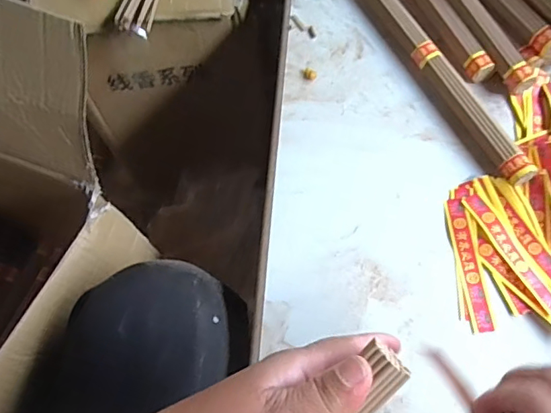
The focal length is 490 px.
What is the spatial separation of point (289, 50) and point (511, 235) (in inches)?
11.69

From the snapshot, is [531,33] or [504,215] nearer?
[504,215]

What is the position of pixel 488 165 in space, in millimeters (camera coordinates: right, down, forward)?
(201, -39, 446)

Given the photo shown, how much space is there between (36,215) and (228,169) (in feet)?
1.081

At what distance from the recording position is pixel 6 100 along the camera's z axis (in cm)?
45.7

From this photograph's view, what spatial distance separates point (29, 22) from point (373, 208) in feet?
1.091

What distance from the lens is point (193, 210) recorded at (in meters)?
0.780

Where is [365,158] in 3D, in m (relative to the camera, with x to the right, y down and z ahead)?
(0.088, -0.047, 0.465)

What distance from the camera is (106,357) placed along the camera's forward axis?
1.251ft

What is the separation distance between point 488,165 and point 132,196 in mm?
704

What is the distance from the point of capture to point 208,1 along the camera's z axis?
24.32 inches

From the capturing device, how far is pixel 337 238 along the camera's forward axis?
1.414 ft

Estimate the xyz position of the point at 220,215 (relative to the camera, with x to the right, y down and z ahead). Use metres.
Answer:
(-0.083, 0.013, 0.759)

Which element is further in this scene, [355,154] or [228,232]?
[228,232]

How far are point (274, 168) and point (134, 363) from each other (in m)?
0.208

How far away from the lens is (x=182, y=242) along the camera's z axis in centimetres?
74.8

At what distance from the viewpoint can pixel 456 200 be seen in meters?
0.437

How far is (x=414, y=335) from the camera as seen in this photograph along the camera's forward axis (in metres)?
0.394

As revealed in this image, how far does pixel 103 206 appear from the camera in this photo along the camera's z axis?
48.2 centimetres

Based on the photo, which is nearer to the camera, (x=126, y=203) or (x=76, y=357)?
(x=76, y=357)

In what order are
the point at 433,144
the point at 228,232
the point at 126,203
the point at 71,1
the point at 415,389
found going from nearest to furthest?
the point at 415,389
the point at 433,144
the point at 71,1
the point at 228,232
the point at 126,203

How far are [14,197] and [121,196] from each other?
190 mm

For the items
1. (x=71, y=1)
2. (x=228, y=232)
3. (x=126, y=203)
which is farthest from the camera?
(x=126, y=203)
